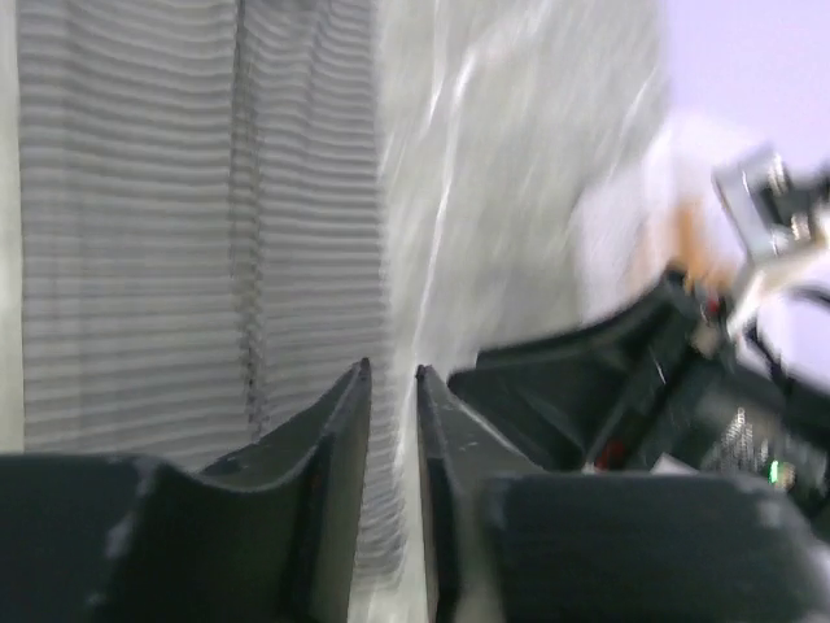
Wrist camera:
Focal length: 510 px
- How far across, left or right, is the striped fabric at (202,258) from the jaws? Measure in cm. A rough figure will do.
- 11 cm left
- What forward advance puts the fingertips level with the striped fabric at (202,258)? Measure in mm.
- about 123 mm
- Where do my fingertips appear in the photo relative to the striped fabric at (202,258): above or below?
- below
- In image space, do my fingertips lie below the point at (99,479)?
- no
